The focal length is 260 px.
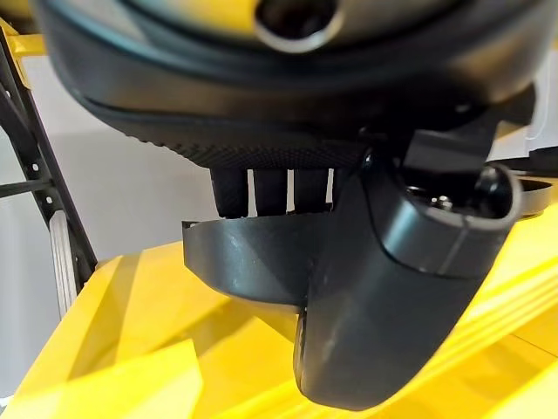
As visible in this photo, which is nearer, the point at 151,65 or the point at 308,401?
the point at 151,65

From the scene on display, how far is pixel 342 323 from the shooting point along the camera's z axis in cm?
7.2

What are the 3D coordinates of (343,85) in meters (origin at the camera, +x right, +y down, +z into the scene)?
(0.010, -0.027, 0.053)

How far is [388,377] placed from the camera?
0.077 metres

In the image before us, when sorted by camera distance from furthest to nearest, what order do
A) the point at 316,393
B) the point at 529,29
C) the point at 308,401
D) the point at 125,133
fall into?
the point at 308,401 → the point at 316,393 → the point at 125,133 → the point at 529,29

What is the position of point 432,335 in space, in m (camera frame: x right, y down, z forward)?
(0.035, 0.029, 0.066)

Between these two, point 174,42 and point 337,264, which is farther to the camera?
point 337,264

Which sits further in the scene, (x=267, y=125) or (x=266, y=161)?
(x=266, y=161)

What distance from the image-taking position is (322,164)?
83 mm

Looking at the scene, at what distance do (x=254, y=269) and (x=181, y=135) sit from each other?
4.9cm

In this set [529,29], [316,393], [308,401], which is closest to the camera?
[529,29]

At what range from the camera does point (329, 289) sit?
75mm

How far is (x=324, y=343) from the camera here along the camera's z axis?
7.8 centimetres

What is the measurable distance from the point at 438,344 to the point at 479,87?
0.196 ft

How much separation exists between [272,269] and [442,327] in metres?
0.051

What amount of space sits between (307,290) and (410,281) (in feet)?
0.113

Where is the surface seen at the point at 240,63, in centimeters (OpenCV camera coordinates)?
(-1.0, -2.9, 5.0)

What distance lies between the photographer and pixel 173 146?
0.071m

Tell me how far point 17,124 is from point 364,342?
0.568 meters

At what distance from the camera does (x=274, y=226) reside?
0.294 ft

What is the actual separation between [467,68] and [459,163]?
0.018m

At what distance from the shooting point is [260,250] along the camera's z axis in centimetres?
9.1

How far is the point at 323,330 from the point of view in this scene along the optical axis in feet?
0.255
